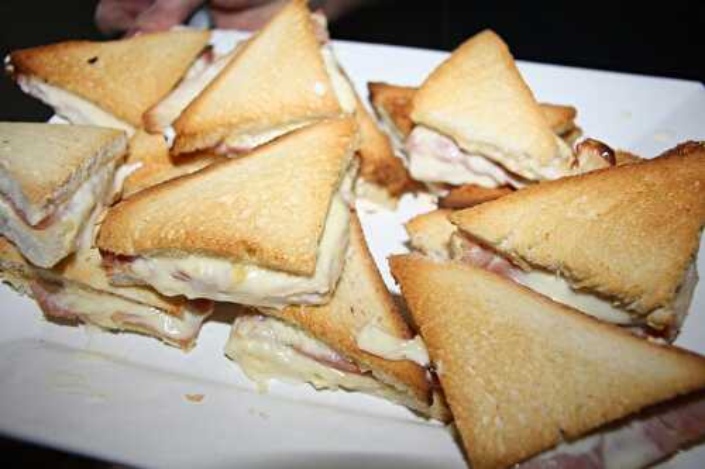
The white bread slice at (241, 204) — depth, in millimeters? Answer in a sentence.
It's about 373 mm away.

